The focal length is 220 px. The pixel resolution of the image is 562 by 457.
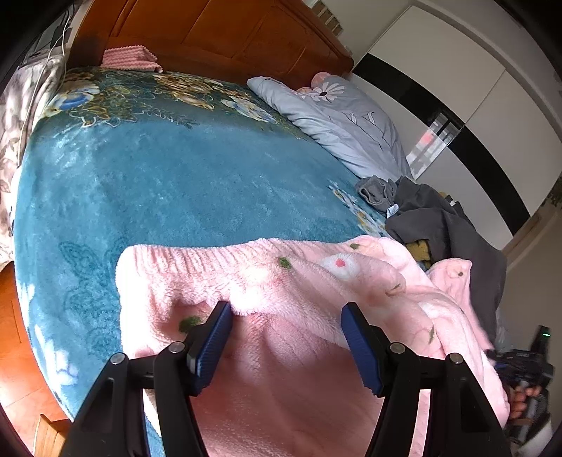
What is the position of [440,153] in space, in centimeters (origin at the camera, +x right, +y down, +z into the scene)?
(128.7, -77.3, 130.6)

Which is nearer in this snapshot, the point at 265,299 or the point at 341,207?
the point at 265,299

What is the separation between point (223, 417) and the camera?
0.075 metres

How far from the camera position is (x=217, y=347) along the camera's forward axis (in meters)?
0.083

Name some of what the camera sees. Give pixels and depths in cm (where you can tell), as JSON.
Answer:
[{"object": "teal floral blanket", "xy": [158, 182], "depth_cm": 17.5}, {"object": "pink fleece garment", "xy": [281, 316], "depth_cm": 11.5}, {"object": "wooden headboard", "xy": [211, 32]}, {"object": "pale floral quilt", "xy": [344, 122], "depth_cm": 82.2}]

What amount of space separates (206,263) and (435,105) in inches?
80.00

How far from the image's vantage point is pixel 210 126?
32.5cm

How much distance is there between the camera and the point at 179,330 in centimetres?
9.4

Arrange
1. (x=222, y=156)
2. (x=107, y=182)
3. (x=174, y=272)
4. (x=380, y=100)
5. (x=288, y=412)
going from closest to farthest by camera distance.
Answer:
(x=288, y=412)
(x=174, y=272)
(x=107, y=182)
(x=222, y=156)
(x=380, y=100)

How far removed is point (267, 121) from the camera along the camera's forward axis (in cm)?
55.1

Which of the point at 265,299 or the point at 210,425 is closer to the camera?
the point at 210,425

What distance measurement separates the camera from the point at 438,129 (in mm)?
1239

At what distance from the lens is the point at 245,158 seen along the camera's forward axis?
1.010ft

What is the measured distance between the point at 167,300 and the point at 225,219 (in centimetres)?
11.3

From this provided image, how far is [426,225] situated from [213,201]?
1.429 feet

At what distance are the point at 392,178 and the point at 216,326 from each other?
792 mm

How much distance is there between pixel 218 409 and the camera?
0.076 m

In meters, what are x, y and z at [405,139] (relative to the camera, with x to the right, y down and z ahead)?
(1.012, -0.898, 1.438)
